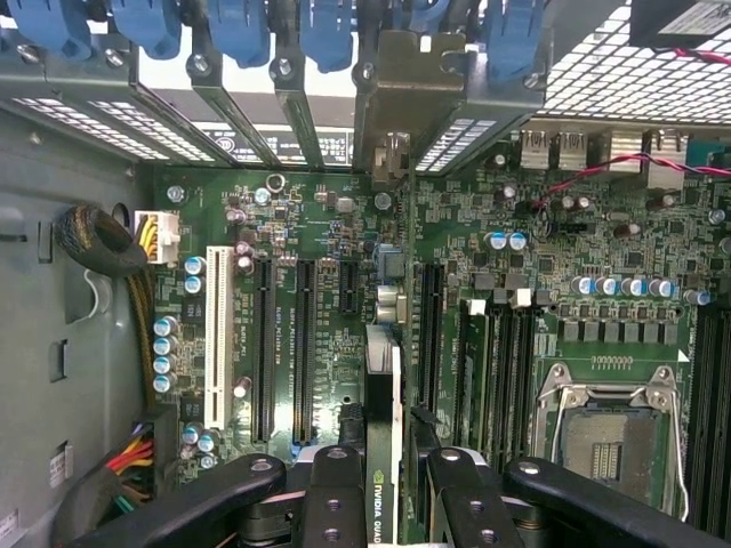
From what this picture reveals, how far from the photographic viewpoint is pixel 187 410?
219 millimetres

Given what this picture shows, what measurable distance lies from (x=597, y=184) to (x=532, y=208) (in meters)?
0.035

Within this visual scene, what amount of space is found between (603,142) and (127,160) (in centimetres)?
21.3

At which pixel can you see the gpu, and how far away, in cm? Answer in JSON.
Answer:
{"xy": [384, 457], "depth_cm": 12.6}

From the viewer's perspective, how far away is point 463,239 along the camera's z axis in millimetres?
223

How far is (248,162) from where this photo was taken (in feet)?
0.677

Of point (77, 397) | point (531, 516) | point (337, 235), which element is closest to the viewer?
point (531, 516)

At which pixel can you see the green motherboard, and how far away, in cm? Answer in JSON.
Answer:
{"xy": [343, 320], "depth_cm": 22.3}

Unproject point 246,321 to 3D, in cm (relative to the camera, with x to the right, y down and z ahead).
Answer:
(-5.8, 2.1, 21.9)

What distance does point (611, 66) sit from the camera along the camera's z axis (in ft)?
0.440

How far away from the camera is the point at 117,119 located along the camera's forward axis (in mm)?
139

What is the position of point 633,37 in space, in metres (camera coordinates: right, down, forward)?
(0.057, -0.052, 0.095)

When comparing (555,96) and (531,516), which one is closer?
(531,516)

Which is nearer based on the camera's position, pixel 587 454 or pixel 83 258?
pixel 83 258

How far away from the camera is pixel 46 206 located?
0.150 m

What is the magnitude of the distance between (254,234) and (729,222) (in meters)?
0.241

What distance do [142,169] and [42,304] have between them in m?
0.084

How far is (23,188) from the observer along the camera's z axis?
5.51 inches

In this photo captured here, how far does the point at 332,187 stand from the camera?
21.9 centimetres
